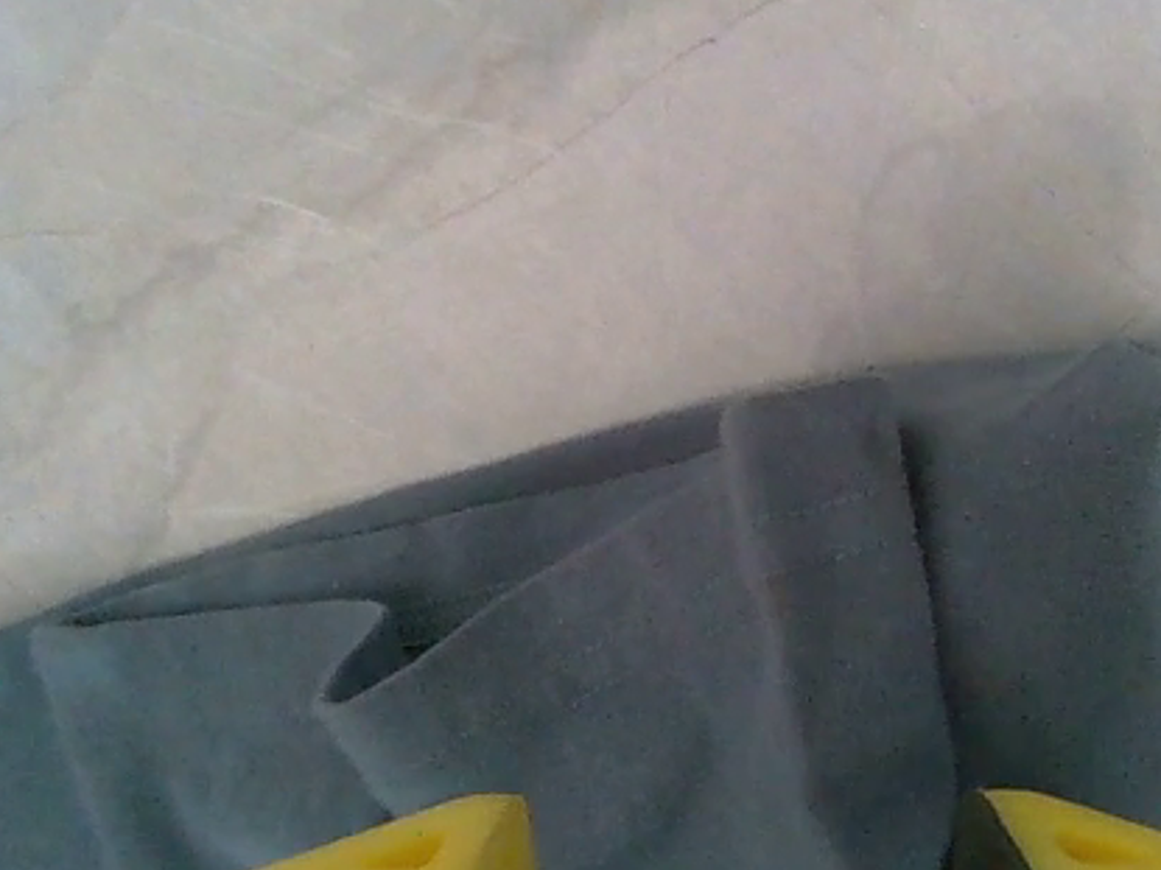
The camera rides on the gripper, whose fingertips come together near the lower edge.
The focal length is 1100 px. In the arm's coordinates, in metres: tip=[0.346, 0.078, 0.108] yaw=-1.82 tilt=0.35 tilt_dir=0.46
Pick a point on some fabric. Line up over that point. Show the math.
Fabric: pixel (938, 630)
Going straight down, the gripper lands at: (828, 654)
Error right in the picture ~ 0.013 m
Error up in the picture ~ 0.002 m
Picture right, in the arm's axes = (cos(yaw), sin(yaw)) = (cos(-1.82), sin(-1.82)) = (-0.247, -0.969)
Picture up, in the arm's axes = (-sin(yaw), cos(yaw)) = (0.969, -0.247)
Move = error right * picture right + error up * picture up = 0.013 * (-0.247, -0.969) + 0.002 * (0.969, -0.247) = (-0.001, -0.013) m
Target = tip + move = (0.346, 0.078) + (-0.001, -0.013) = (0.345, 0.065) m
Length of the move = sqrt((-0.001)**2 + (-0.013)**2) = 0.013 m
Lined up before the move (within 0.02 m)? 0.013 < 0.02, so yes
